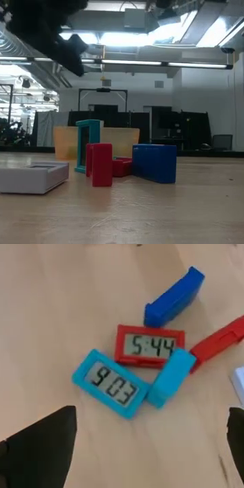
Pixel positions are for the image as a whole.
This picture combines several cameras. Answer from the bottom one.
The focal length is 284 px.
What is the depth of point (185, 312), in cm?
28.5
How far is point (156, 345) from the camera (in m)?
0.258
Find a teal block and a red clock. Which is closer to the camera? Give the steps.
Teal block: at (172, 377), depth ~ 20.4 cm
Red clock: at (148, 347), depth ~ 25.7 cm
Comparison: 20.4 < 25.7
Closer to the camera: teal block
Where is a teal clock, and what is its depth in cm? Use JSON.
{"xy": [110, 384], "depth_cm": 24.6}
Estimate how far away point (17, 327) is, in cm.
27.7
